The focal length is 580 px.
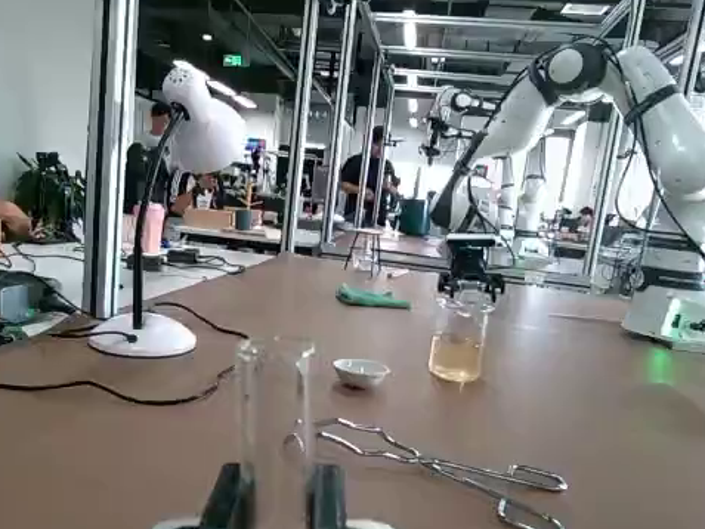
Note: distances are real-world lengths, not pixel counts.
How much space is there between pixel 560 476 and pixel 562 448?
2.99 inches

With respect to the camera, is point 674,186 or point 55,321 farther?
point 674,186

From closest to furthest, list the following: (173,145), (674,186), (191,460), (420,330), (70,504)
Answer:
1. (70,504)
2. (191,460)
3. (173,145)
4. (420,330)
5. (674,186)

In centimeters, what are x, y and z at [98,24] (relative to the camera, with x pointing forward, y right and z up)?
(78.8, -35.0, 33.0)

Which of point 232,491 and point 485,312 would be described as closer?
point 232,491

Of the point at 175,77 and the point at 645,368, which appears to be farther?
the point at 645,368

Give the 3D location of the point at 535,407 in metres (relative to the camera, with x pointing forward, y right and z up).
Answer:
(0.682, 0.216, -0.169)

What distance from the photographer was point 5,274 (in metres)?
0.833

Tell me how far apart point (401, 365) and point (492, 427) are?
21.4 cm

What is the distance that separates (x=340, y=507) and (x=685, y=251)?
126.2 cm

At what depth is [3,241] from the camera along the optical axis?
5.072 ft

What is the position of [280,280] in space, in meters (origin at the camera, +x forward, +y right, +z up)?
(1.443, -0.184, -0.040)

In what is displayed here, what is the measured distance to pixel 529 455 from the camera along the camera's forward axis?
1.769ft

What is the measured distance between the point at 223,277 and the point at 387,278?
1.689 feet

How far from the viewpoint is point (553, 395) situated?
0.738 meters

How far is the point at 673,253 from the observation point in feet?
3.936

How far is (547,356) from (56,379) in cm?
73.2

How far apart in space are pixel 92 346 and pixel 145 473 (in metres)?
0.345

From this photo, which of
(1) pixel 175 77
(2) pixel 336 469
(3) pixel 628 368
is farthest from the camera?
(3) pixel 628 368

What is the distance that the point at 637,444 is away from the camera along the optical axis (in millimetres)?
602

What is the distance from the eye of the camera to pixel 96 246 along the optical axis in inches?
32.05

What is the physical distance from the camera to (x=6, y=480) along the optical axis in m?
0.373

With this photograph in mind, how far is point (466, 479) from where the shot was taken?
0.464 m
